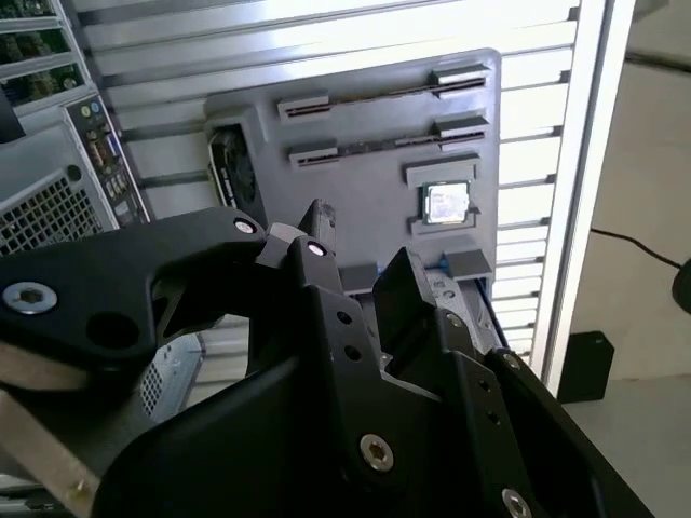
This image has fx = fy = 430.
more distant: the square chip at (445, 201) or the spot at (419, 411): square chip at (445, 201)
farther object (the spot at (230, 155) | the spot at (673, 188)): spot at (673, 188)
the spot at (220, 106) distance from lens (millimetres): 313
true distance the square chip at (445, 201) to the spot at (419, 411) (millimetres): 278
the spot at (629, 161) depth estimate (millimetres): 1175
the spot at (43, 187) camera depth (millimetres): 243
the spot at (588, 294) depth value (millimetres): 1409
